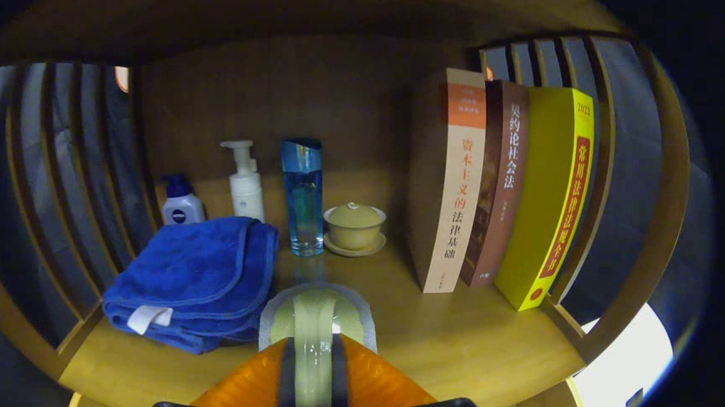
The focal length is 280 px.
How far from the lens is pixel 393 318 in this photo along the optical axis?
264 millimetres

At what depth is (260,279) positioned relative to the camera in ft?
0.781

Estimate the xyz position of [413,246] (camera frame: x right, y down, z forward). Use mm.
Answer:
(74, 68, 383)

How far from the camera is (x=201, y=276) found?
0.707 ft

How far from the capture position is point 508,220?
0.944 ft

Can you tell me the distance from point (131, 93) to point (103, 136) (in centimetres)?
11.1

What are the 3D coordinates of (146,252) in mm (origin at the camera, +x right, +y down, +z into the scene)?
(-247, 60, 243)

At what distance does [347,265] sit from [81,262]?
349 millimetres

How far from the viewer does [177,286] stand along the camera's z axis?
20.4cm

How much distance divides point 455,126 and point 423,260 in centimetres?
18.2

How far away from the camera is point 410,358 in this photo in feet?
0.692

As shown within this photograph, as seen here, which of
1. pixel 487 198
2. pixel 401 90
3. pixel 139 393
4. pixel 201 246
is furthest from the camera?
pixel 401 90

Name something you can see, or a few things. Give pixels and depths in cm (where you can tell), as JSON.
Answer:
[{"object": "wooden countertop", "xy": [463, 338], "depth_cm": 23.4}, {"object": "white pump bottle", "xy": [244, 182], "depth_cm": 35.3}, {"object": "saucer", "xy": [350, 253], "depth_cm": 37.6}, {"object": "clear blue bottle", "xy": [303, 200]}, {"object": "folded blue towel", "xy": [196, 279], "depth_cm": 21.2}, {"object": "blue cap", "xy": [177, 185], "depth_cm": 33.7}]

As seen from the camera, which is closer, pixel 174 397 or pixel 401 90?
pixel 174 397

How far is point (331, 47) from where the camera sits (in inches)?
13.69

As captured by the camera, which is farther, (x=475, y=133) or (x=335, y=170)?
(x=335, y=170)

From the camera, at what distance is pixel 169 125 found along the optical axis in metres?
0.335

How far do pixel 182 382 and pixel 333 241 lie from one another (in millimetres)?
289
